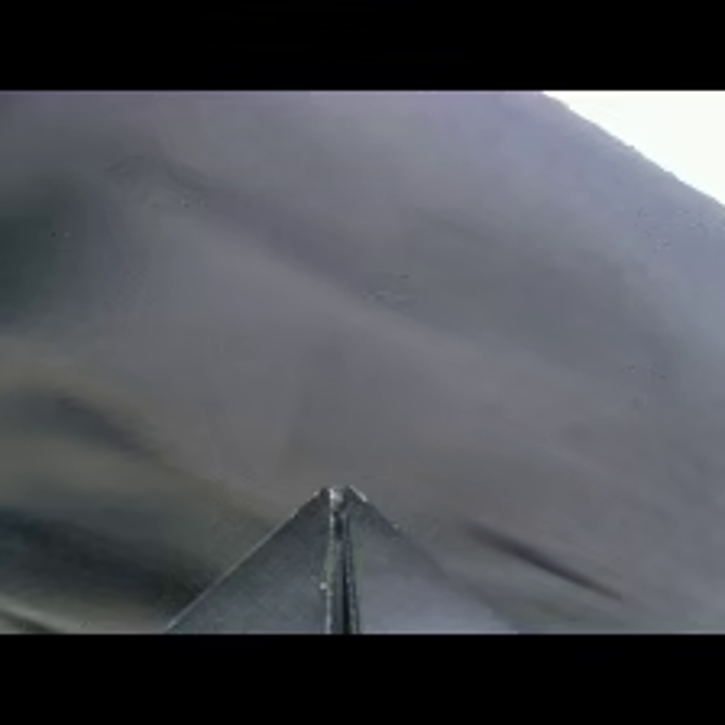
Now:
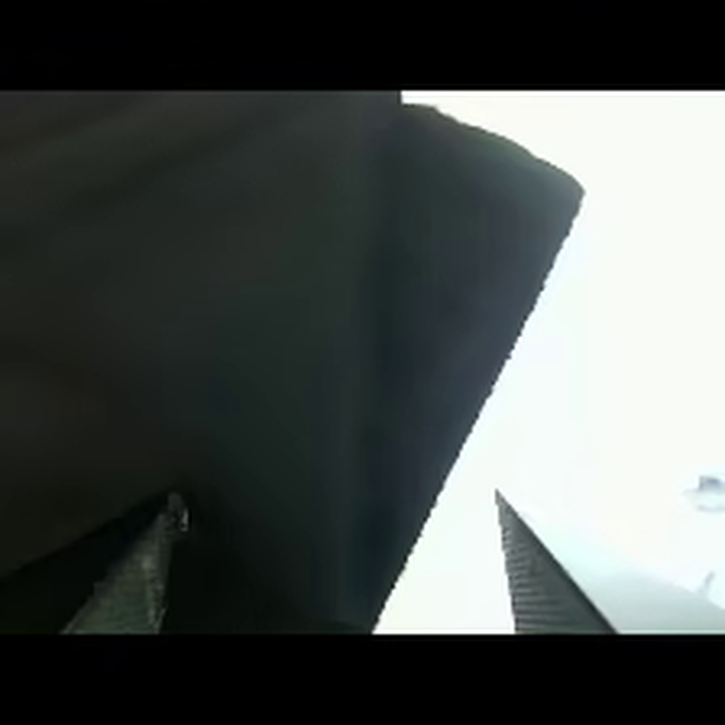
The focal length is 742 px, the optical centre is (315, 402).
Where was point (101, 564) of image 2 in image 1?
on the gripper
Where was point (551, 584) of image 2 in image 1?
on the gripper
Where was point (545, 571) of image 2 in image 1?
on the gripper
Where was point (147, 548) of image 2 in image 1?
on the gripper
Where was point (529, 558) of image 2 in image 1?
on the gripper
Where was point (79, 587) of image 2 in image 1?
on the gripper
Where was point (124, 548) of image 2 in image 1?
on the gripper
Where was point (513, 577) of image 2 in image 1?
on the gripper
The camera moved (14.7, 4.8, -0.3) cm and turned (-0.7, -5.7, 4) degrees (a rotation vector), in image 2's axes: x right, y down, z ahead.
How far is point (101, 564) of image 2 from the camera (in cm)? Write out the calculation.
In image 1: it moves with the camera, so can't triangulate
Depth ≈ 12.6 cm
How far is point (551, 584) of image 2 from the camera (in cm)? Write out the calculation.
In image 1: it moves with the camera, so can't triangulate
Depth ≈ 13.6 cm
